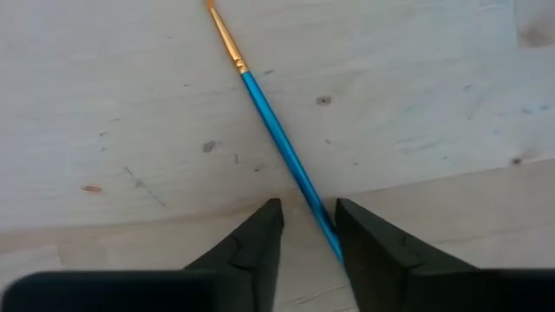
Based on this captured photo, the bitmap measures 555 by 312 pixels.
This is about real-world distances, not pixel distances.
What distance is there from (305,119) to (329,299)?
0.218ft

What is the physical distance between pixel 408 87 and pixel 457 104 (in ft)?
0.061

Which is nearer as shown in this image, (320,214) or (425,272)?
(425,272)

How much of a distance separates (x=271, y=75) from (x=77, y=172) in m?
0.073

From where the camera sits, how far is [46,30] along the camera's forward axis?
0.089 meters

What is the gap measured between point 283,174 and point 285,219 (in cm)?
1.6

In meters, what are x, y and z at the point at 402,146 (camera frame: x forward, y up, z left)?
(0.098, 0.004, -0.043)

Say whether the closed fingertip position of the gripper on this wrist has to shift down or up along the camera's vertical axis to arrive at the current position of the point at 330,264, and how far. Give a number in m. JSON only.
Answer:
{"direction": "down", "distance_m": 0.019}

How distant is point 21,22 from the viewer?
0.290 feet

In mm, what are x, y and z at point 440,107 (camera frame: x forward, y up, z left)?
(97, 18, -56)

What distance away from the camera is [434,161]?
9.9cm

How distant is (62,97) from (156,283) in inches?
3.42

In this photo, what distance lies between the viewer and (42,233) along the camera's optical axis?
0.315ft

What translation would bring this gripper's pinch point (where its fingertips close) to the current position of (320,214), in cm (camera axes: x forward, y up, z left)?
(-1.1, -0.1, -0.4)

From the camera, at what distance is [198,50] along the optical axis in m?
0.092

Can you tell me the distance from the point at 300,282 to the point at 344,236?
2.5 cm

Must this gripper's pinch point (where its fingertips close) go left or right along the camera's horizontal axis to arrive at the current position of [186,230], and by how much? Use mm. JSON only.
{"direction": "left", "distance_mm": 43}

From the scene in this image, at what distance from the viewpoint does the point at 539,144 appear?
0.100m

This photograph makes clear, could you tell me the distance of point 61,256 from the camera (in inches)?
3.82

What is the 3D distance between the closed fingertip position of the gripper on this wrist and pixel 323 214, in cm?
1.2

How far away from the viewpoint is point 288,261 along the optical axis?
101 millimetres

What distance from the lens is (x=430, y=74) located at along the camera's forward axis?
96 millimetres

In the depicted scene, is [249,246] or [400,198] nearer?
[249,246]

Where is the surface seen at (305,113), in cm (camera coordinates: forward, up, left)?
(9.6, 1.6, -0.9)

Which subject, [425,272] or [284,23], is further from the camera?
[284,23]
